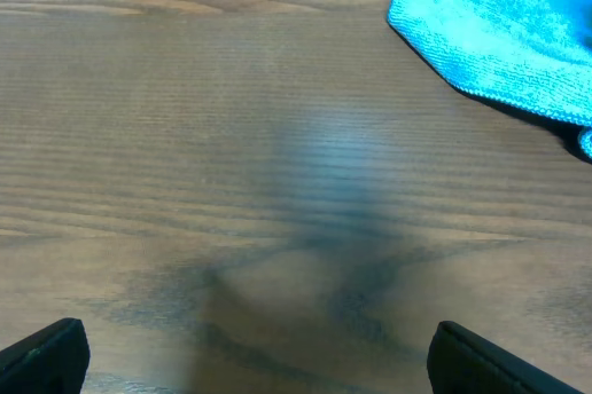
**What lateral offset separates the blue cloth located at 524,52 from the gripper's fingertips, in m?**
0.175 m right

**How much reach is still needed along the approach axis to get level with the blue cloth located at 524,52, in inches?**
7.4 in

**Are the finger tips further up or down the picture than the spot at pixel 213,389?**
up

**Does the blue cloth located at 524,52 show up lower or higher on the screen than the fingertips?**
higher

